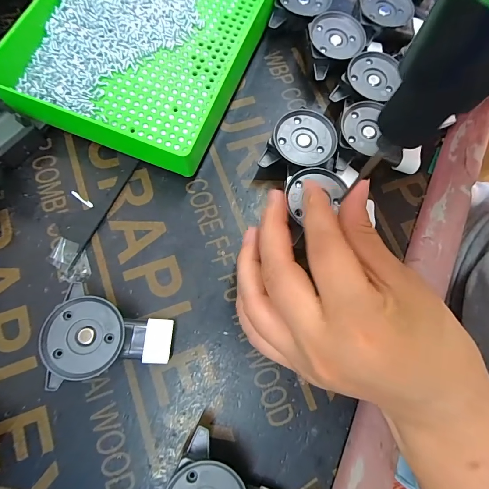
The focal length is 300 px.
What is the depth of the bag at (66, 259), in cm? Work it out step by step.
Opposite edges: (69, 240), (69, 283)
Actual size ≈ 2.8 cm
Size in pixels = 283 - 240 = 43 px
Depth = focal length × actual size / size in pixels = 300 × 2.8 / 43 = 19.5 cm
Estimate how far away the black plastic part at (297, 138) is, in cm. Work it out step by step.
Opposite edges: (268, 140), (337, 140)
Actual size ≈ 5.0 cm
Size in pixels = 337 - 268 = 69 px
Depth = focal length × actual size / size in pixels = 300 × 5.0 / 69 = 21.7 cm
